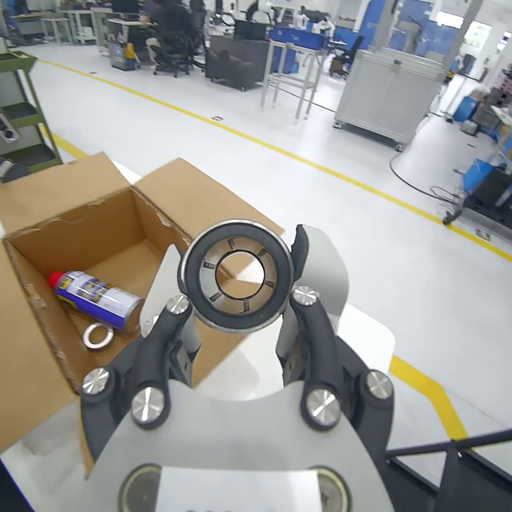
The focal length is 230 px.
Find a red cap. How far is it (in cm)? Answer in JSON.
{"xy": [56, 276], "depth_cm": 44.6}
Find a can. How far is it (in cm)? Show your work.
Pixel: (84, 292)
Edges: (87, 314), (102, 281)
Span in pixels = √((102 - 87)² + (314 - 281)²) = 36 px
Actual span ≈ 6.1 cm
Depth = focal length × actual span / span in pixels = 230 × 6.1 / 36 = 39.0 cm
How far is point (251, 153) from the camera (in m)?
2.309
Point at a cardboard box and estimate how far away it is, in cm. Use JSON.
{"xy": [17, 360], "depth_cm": 25.1}
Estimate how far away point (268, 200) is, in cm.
183.4
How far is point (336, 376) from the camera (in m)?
0.065
